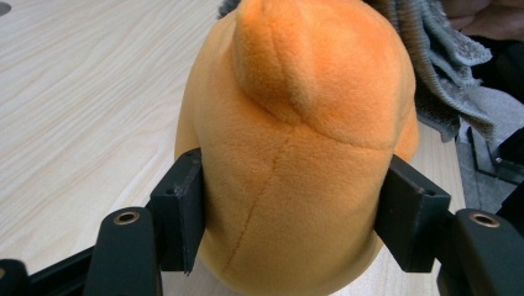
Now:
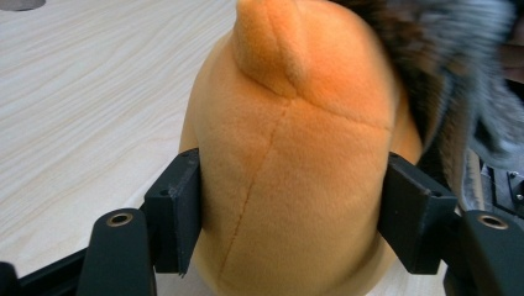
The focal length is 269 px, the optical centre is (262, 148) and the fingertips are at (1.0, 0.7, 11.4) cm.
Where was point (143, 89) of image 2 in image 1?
[124, 86]
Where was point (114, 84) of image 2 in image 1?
[94, 84]
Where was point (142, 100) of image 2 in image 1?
[124, 97]
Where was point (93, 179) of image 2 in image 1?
[85, 176]
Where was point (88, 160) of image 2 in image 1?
[78, 159]
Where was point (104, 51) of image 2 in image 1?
[79, 52]
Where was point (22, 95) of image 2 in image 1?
[2, 103]
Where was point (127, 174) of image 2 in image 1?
[119, 168]
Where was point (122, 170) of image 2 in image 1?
[114, 165]
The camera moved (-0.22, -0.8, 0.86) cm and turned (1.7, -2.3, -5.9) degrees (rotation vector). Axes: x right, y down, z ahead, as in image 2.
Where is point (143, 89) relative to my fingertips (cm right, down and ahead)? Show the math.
Same point in image 1: (124, 86)
Lens distortion: small
With the camera's turn undone = (124, 86) rotated by (-1.7, 2.3, 5.9) degrees = (145, 83)
Parallax in y = 83 - 89 = -6 px, too small to triangulate
Estimated depth: about 24.2 cm
Right of the camera = (x - centre x) * depth / focal length = (143 - 262) * 24.2 / 269 = -10.7 cm
Down from the camera = (y - centre y) * depth / focal length = (89 - 148) * 24.2 / 269 = -5.3 cm
Offset = (right, down, depth) - fingertips = (-10.7, -5.3, 24.2) - (1.0, 0.7, 11.4) = (-11.7, -6.0, 12.8) cm
Between the fingers? no
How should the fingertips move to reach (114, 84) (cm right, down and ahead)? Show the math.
Same point in image 1: (94, 84)
Lens distortion: small
With the camera's turn undone = (94, 84) rotated by (-1.7, 2.3, 5.9) degrees = (117, 78)
Parallax in y = 78 - 84 = -6 px, too small to triangulate
Estimated depth: about 24.1 cm
Right of the camera: about -13.4 cm
Down from the camera: about -5.8 cm
Offset = (right, down, depth) - fingertips = (-13.4, -5.8, 24.1) - (1.0, 0.7, 11.4) = (-14.4, -6.5, 12.7) cm
Between the fingers? no
